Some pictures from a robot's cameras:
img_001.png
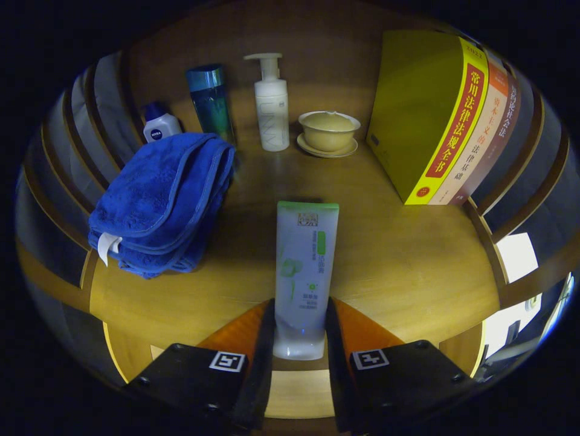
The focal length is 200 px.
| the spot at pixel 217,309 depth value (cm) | 14.5 |
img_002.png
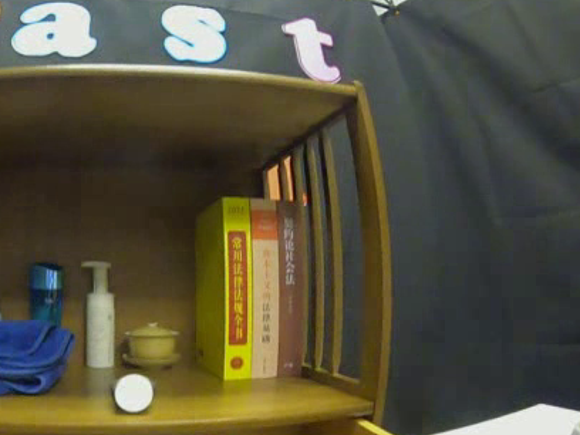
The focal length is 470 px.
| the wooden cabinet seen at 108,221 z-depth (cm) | 71.8 |
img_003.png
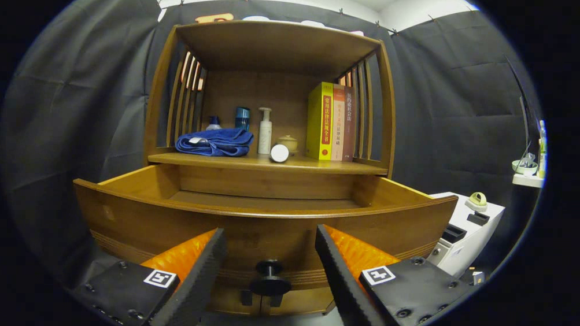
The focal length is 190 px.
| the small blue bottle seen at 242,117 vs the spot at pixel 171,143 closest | spot at pixel 171,143 |
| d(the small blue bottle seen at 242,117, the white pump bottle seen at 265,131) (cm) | 9.8 |
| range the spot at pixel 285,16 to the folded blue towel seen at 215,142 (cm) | 139.8 |
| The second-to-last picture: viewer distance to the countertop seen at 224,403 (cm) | 45.9 |
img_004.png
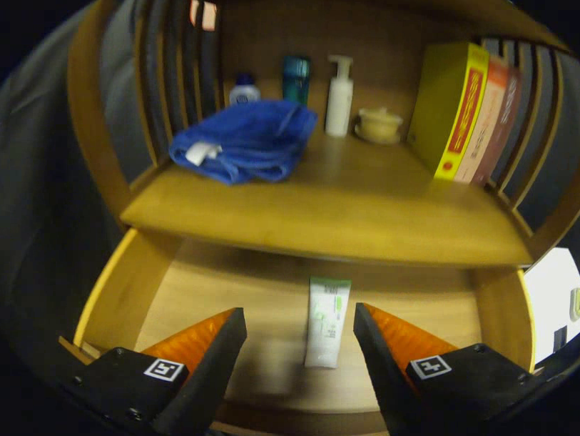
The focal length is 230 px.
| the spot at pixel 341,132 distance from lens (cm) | 45.2 |
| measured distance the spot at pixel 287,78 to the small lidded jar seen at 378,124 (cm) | 21.2 |
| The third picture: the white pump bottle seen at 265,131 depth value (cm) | 66.1 |
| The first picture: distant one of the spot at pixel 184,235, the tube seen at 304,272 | spot at pixel 184,235 |
